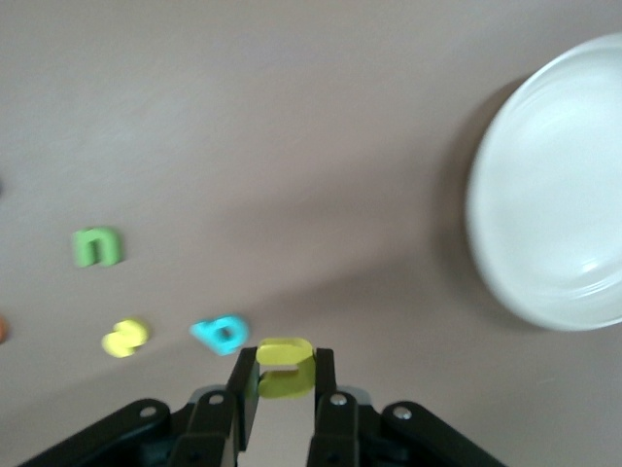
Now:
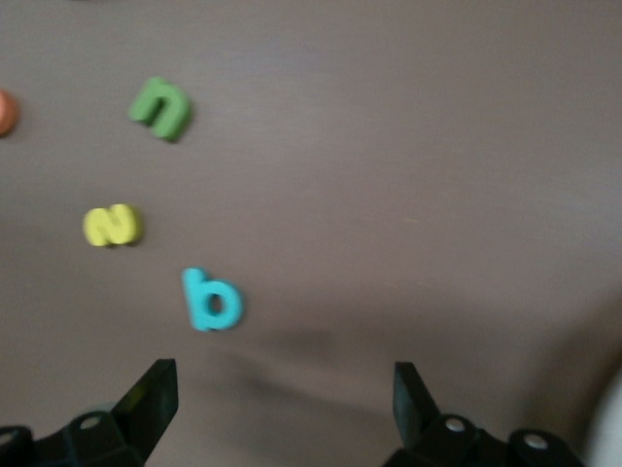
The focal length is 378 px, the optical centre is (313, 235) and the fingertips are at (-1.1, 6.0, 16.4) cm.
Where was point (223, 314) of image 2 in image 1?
[235, 335]
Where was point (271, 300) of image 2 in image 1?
[258, 305]
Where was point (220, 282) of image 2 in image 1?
[218, 319]
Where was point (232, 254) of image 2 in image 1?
[212, 297]
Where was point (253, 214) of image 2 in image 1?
[207, 265]
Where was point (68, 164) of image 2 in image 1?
[62, 323]
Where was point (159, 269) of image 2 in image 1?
[175, 338]
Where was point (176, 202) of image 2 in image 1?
[153, 294]
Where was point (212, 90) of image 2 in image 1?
[120, 211]
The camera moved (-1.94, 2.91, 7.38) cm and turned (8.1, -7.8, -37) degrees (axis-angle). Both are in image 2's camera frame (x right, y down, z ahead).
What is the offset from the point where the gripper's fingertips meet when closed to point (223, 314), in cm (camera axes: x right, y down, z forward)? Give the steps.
In image 1: (235, 335)
Lens distortion: small
Corrected for the turn = (235, 335) rotated by (-8.1, 7.8, 37) degrees = (221, 334)
Disparity in y = 334 - 314 = 20 px
Pixels from centre = 334 - 235 = 99 px
Depth = (focal length × move down - pixels from centre × move ahead) / disparity = (378 × 2.91 - 99 × 7.38) / 20 = (1099.98 - 730.62) / 20 = 369.36 / 20 = 18.5 cm
Right of the camera = (x - centre x) × depth / focal length = (223 - 313) × 18.5 / 378 = -4.4 cm
Down from the camera = (y - centre y) × depth / focal length = (314 - 235) × 18.5 / 378 = 3.9 cm
From the fingertips = (right, down, depth) - fingertips = (-4.4, 3.9, 18.5) - (-1.1, 6.0, 16.4) = (-3.3, -2.1, 2.1) cm
Between the fingers? no
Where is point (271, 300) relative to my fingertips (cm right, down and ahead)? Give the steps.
In image 1: (258, 305)
Lens distortion: small
Corrected for the turn = (258, 305) rotated by (-8.1, 7.8, 37) degrees = (257, 324)
Disparity in y = 324 - 300 = 24 px
Pixels from centre = 324 - 235 = 89 px
Depth = (focal length × move down - pixels from centre × move ahead) / disparity = (378 × 2.91 - 89 × 7.38) / 24 = (1099.98 - 656.82) / 24 = 443.16 / 24 = 18.5 cm
Right of the camera = (x - centre x) × depth / focal length = (271 - 313) × 18.5 / 378 = -2.1 cm
Down from the camera = (y - centre y) × depth / focal length = (300 - 235) × 18.5 / 378 = 3.2 cm
From the fingertips = (right, down, depth) - fingertips = (-2.1, 3.2, 18.5) - (-1.1, 6.0, 16.4) = (-1.0, -2.8, 2.1) cm
Between the fingers? no
